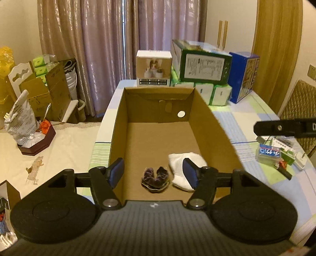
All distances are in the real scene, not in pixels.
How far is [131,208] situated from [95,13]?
1.63 m

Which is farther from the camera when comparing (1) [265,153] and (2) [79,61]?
(2) [79,61]

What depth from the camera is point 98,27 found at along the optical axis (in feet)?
3.88

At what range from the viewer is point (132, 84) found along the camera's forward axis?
2.356ft

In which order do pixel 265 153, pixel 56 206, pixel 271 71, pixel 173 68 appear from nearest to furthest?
pixel 56 206
pixel 265 153
pixel 173 68
pixel 271 71

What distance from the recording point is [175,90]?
1.378 ft

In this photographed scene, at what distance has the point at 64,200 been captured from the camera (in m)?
0.05

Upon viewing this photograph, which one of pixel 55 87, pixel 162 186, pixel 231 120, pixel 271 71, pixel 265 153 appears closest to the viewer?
pixel 162 186

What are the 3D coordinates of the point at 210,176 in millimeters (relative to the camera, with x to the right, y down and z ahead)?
(36, 33, 85)

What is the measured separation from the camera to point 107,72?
1538 millimetres

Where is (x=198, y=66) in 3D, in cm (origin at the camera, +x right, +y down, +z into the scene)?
(16.4, -21.4, 49.4)

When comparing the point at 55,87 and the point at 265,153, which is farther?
the point at 55,87

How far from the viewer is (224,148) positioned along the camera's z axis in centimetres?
26.8

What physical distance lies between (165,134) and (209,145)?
15.2 centimetres

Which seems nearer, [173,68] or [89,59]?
[173,68]

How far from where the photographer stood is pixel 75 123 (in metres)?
1.28

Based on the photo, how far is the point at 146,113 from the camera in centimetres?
46.7

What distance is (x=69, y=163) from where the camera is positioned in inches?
25.92

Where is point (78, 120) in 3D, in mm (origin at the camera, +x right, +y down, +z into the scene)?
(-785, -53, 1389)

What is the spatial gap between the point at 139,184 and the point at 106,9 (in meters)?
1.52

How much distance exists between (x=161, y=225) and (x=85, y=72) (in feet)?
5.53

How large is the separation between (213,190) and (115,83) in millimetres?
1692

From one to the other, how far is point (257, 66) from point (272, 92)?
36.4 cm
